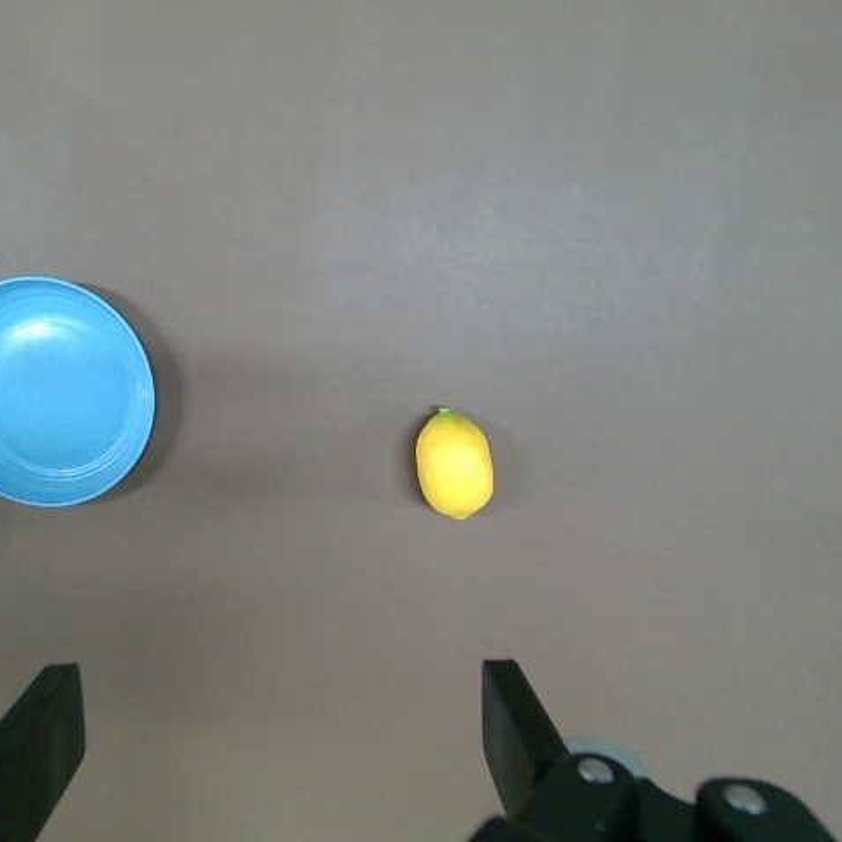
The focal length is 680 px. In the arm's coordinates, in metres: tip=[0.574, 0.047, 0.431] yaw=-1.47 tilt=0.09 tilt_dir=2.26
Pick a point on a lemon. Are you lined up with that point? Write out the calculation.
Lemon: pixel (451, 451)
Where the gripper would land: (347, 409)
Gap right in the image ~ 0.084 m
Gap up in the image ~ -0.026 m
Image right, in the arm's axes = (cos(yaw), sin(yaw)) = (cos(-1.47), sin(-1.47)) = (0.101, -0.995)
Image up, in the arm's axes = (-sin(yaw), cos(yaw)) = (0.995, 0.101)
Move = gap right * image right + gap up * image up = 0.084 * (0.101, -0.995) + (-0.026) * (0.995, 0.101) = (-0.017, -0.086) m
Goal = tip + move = (0.574, 0.047) + (-0.017, -0.086) = (0.557, -0.039) m
Length of the move = sqrt((-0.017)**2 + (-0.086)**2) = 0.088 m
Lined up (within 0.02 m)? 0.088 >= 0.02, so no
